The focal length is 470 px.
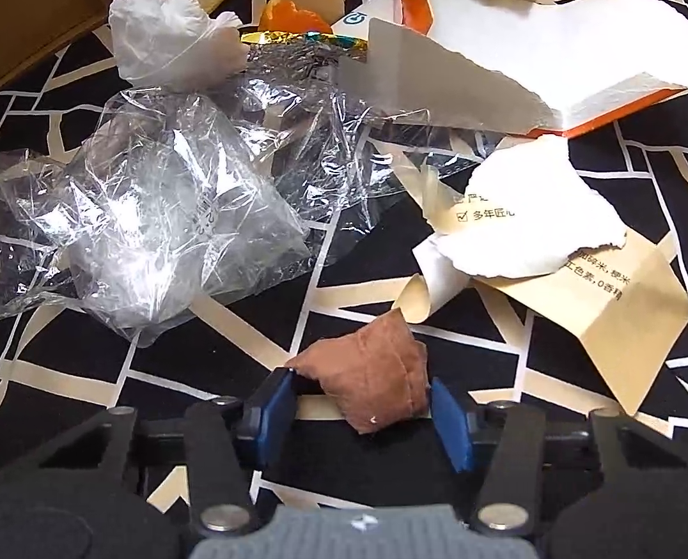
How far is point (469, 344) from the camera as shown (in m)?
0.17

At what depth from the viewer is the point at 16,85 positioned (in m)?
0.24

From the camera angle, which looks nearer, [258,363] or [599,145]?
[258,363]

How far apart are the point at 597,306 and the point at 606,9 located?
0.530 feet

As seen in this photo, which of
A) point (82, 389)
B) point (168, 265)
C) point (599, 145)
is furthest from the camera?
point (599, 145)

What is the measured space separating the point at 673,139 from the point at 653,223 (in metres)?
0.06

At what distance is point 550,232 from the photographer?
159 mm

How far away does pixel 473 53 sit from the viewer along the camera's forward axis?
0.716 feet

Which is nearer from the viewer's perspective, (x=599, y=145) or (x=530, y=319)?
(x=530, y=319)

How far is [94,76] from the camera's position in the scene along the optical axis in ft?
0.79

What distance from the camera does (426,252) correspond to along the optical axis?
162 millimetres

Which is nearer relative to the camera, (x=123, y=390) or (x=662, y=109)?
(x=123, y=390)

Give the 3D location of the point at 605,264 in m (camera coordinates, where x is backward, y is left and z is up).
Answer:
(-0.155, -0.095, 0.005)

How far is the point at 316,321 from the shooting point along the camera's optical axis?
0.575 ft

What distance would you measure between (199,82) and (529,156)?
14.5 centimetres

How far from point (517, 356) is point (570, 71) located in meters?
0.14

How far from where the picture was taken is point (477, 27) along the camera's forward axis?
0.23 meters

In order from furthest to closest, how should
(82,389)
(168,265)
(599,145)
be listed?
(599,145) → (82,389) → (168,265)

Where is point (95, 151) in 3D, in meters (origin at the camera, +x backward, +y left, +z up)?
(-0.166, 0.099, 0.050)

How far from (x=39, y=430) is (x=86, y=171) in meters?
0.11

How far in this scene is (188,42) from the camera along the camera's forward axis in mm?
175

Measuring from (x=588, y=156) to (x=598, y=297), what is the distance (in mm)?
79

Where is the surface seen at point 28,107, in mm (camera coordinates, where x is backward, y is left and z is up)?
(-238, 200, 106)
